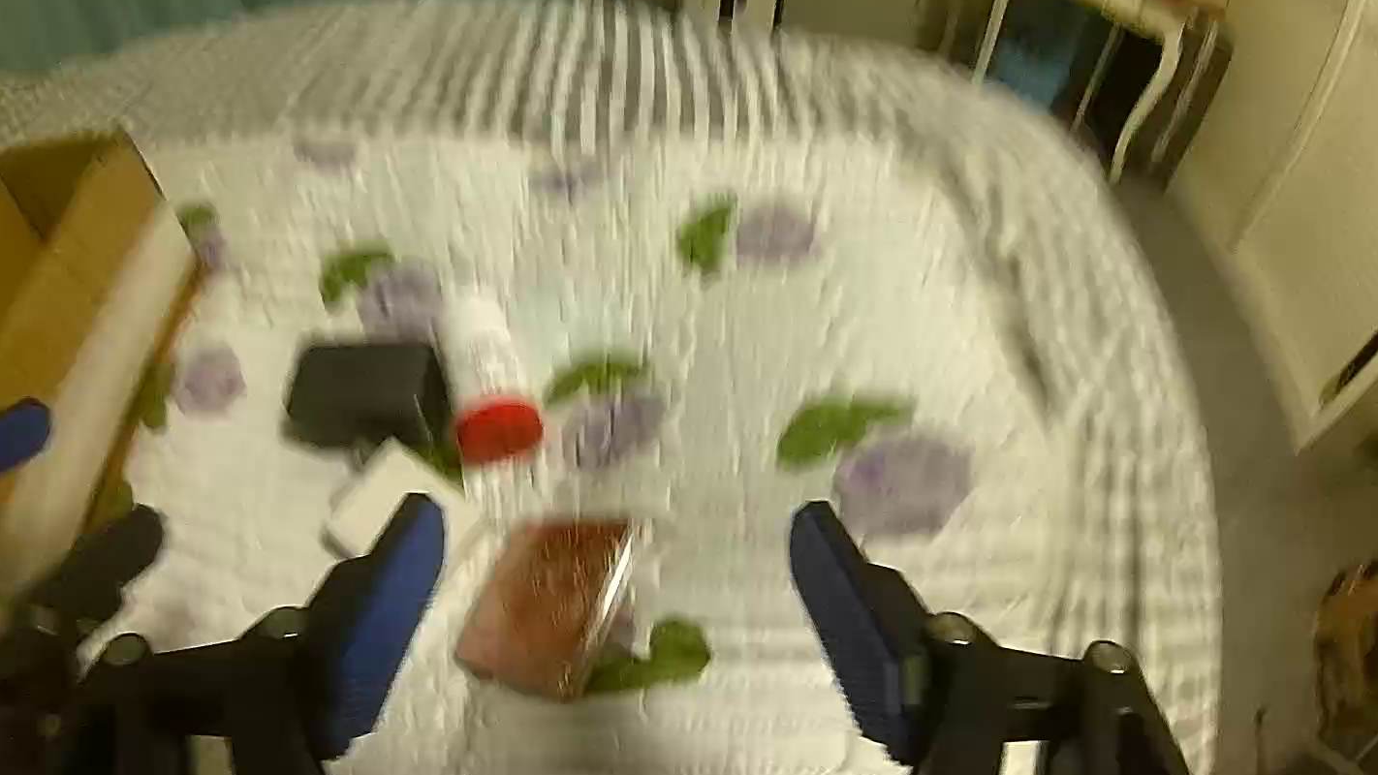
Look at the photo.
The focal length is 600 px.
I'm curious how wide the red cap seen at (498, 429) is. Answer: 0.037 meters
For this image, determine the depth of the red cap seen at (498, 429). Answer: 0.240 meters
